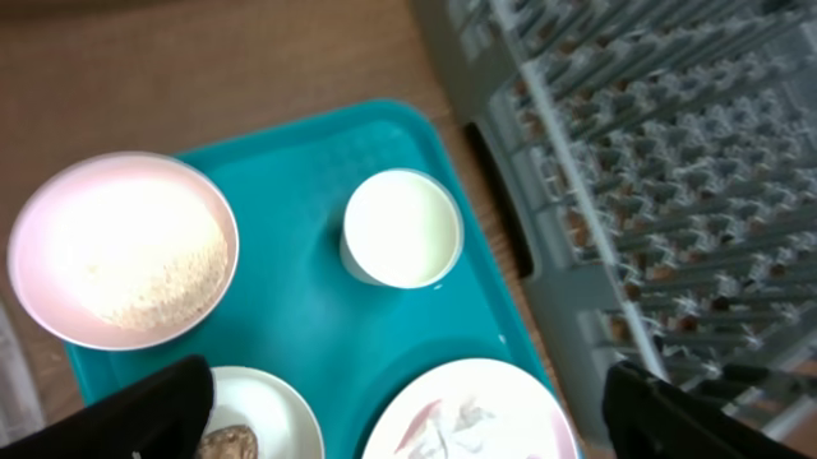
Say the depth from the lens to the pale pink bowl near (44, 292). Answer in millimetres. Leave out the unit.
238
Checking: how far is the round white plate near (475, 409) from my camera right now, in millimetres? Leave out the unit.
310
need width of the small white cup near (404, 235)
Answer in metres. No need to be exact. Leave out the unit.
0.08
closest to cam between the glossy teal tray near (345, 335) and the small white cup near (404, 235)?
small white cup
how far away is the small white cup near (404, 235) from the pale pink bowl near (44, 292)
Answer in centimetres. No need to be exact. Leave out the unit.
21
